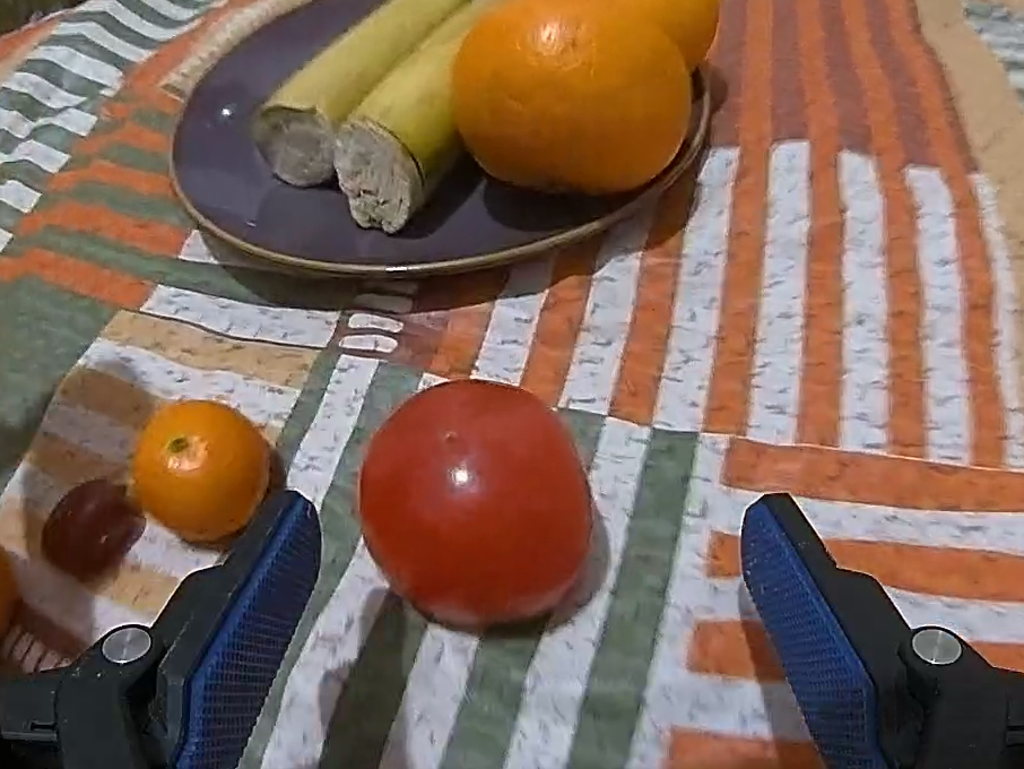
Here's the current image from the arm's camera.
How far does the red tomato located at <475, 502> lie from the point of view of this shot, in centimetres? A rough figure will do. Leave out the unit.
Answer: 12
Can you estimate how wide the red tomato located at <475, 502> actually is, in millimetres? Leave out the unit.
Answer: 43
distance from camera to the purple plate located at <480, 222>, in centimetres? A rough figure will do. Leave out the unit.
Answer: 21
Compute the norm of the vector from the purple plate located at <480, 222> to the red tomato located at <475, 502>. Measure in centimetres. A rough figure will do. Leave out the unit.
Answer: 11
